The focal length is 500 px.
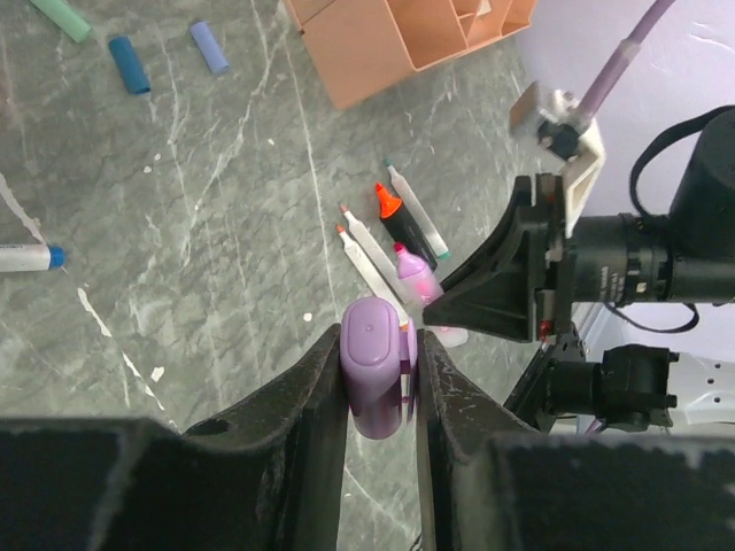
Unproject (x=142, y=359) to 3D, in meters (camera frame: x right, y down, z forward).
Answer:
(-0.128, 0.049, 0.295)

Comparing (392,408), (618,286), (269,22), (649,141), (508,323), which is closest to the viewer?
(392,408)

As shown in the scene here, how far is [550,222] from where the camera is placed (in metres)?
0.28

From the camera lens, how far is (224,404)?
0.32m

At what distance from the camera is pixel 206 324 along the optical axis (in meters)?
0.32

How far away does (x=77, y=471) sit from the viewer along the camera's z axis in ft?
0.11

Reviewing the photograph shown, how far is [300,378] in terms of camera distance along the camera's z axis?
10.1 centimetres

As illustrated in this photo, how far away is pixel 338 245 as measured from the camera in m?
0.40

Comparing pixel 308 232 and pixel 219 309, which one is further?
pixel 308 232

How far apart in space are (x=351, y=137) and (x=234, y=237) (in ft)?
0.47

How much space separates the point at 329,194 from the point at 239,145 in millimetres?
81

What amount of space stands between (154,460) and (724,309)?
86.7 centimetres

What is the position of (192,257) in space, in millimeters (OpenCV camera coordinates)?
(-109, -11, 321)

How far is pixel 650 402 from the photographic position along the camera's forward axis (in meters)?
0.47

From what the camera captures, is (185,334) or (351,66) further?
(351,66)

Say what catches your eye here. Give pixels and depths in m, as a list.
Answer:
- stubby lilac plastic cap (371, 377): 0.113 m

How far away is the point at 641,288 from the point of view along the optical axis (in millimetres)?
287

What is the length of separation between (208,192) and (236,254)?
1.73 inches
